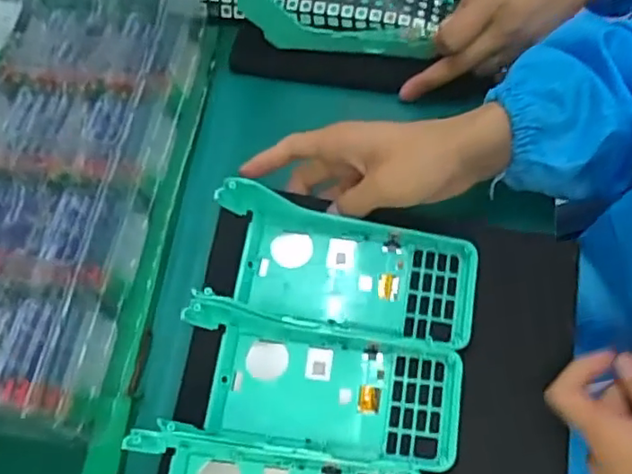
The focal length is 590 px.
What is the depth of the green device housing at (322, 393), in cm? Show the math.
Edge pixels: (184, 319), (462, 371)
Real size ≈ 17.8 cm
Size in pixels = sqrt((462 - 184)^2 + (371 - 319)^2) = 283 px
Distance = focal length * real size / size in pixels = 590 * 17.8 / 283 = 37.1 cm
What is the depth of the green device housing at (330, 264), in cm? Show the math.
Edge pixels: (214, 200), (476, 274)
Real size ≈ 17.6 cm
Size in pixels = sqrt((476 - 214)^2 + (274 - 200)^2) = 272 px
Distance = focal length * real size / size in pixels = 590 * 17.6 / 272 = 38.2 cm
